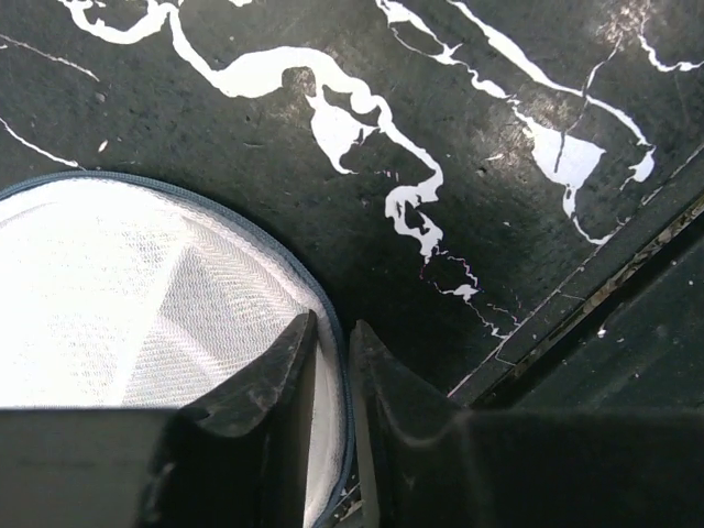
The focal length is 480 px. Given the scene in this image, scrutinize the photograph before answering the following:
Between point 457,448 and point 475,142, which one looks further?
point 475,142

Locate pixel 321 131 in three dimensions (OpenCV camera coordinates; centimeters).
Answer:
(-0.8, -3.7, 13.3)

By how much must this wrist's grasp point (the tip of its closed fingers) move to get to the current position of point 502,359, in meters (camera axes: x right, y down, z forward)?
(0.053, 0.009, 0.000)

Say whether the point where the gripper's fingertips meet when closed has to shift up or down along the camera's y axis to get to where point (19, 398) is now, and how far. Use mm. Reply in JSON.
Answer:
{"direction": "down", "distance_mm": 29}

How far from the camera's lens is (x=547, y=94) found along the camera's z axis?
123 millimetres

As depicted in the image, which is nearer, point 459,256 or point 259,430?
point 259,430

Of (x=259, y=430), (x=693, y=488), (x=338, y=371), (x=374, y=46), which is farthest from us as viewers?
(x=338, y=371)

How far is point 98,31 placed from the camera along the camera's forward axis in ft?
0.43

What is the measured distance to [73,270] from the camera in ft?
0.49

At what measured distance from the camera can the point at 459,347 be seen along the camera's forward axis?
0.15 meters

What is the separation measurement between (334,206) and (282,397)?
0.230 feet

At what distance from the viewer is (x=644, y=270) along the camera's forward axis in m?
0.14

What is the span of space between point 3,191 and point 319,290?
10.9 cm

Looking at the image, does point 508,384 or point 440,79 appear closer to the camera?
point 440,79

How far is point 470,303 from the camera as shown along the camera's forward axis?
0.473 feet

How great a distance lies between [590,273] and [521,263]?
0.02 meters

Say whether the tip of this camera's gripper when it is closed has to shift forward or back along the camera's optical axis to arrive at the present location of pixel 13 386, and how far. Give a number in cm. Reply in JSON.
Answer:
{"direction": "forward", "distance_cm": 1.8}

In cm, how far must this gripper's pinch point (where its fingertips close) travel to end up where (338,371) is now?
1.4

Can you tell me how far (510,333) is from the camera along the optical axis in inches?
5.74

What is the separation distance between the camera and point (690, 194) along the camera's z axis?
12.8 cm

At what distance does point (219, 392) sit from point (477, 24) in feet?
0.35

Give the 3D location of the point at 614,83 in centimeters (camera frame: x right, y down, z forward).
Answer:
(6.6, -4.5, 12.1)

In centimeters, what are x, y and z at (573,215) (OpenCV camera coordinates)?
(6.1, -1.3, 13.2)

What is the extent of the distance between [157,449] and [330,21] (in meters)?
0.12

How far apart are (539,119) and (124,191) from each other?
120 millimetres

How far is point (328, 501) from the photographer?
17.0 centimetres

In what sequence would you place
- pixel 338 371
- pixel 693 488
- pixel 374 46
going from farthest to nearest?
pixel 338 371 > pixel 374 46 > pixel 693 488
